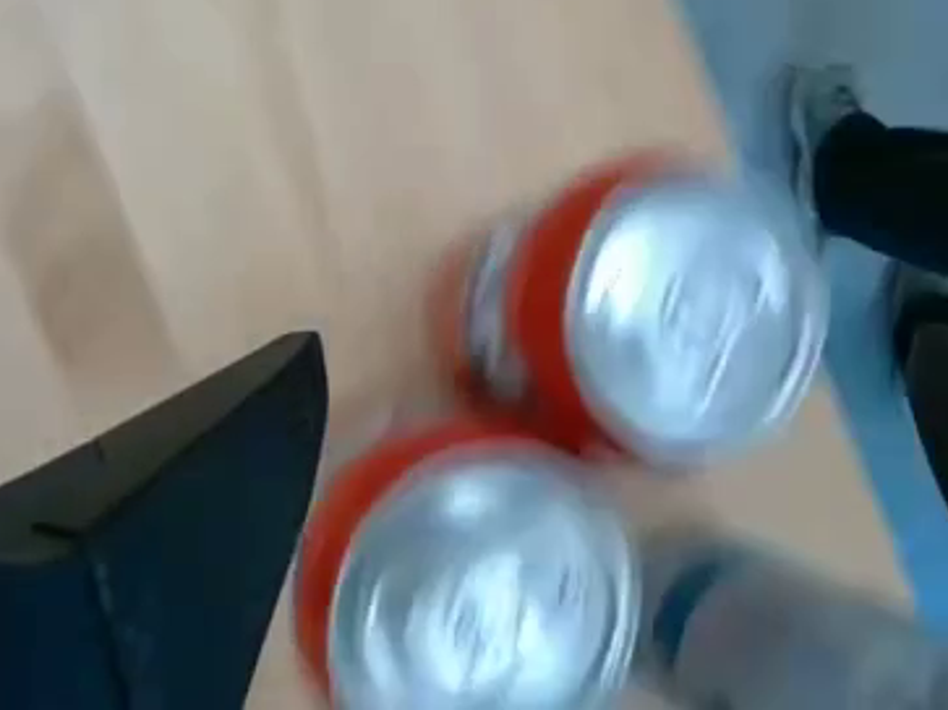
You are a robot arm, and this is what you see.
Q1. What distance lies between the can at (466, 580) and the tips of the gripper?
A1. Distance is 5.7 centimetres.

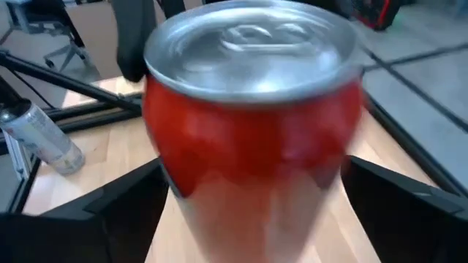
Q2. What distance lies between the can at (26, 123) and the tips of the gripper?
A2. Distance is 42.8 centimetres.

